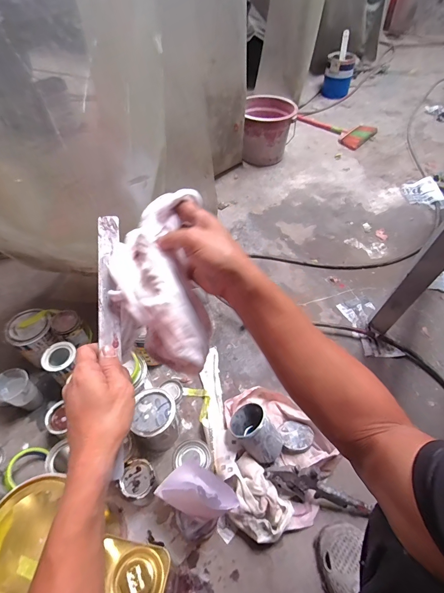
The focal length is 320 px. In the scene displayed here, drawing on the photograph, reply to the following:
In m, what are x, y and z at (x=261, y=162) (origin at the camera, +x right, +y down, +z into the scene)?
(0.191, -0.651, 1.547)

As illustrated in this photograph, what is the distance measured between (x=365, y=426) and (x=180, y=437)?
1.666ft

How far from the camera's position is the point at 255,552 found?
0.604 metres

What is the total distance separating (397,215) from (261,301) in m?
1.185

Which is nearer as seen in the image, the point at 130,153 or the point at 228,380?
the point at 130,153

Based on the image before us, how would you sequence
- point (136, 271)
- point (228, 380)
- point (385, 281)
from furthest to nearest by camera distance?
point (385, 281) > point (228, 380) > point (136, 271)

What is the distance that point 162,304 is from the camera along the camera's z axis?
0.331 metres

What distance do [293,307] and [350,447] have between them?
0.516 ft

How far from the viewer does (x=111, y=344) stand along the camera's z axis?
1.217 feet

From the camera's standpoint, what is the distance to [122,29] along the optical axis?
0.497 meters

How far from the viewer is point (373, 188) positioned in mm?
1411

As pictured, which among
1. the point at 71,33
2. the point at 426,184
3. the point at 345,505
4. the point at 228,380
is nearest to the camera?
the point at 71,33

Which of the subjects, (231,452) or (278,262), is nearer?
(231,452)

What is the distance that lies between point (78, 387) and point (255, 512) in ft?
1.533

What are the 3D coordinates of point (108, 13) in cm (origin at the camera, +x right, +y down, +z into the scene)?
(-17.3, -42.7, 48.2)

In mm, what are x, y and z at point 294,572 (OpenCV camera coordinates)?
(133, 505, 584)

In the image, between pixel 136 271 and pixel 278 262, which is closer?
pixel 136 271

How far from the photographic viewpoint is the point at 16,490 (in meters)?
0.492

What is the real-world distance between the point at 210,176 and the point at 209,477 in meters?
0.887

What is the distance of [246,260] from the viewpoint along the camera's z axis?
1.102 ft

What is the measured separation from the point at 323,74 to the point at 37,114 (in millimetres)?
2212

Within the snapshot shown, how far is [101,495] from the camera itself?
277mm

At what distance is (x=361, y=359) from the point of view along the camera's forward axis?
843mm
